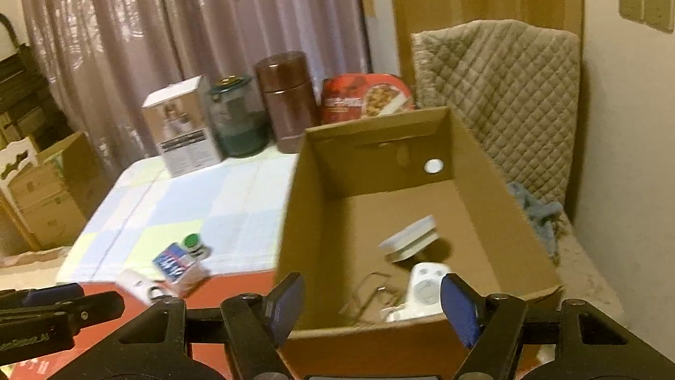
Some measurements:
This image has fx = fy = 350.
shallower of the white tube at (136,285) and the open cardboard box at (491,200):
The open cardboard box.
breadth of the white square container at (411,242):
33mm.
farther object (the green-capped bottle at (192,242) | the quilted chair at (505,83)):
The quilted chair.
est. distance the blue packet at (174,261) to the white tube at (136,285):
85mm.
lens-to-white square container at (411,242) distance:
398mm.
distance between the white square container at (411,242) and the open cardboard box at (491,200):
102mm.
